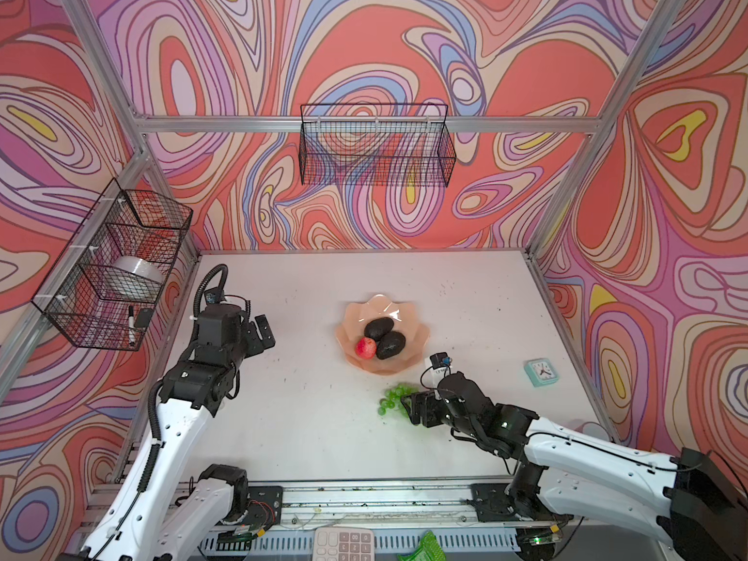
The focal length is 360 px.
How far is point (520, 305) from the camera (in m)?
1.100
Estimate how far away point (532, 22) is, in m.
0.784
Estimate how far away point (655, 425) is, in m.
0.782
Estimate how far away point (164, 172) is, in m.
1.026
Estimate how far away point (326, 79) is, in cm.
87.0
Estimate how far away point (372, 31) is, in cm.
79.7
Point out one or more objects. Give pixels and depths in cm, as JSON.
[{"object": "silver tape roll", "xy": [141, 266], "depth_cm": 74.9}]
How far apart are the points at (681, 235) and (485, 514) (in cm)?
69.5
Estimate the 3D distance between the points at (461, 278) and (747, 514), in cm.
80.5
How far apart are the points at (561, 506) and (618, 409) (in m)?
0.431
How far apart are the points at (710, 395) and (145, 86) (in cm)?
136.3
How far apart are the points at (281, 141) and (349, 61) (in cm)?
26.8
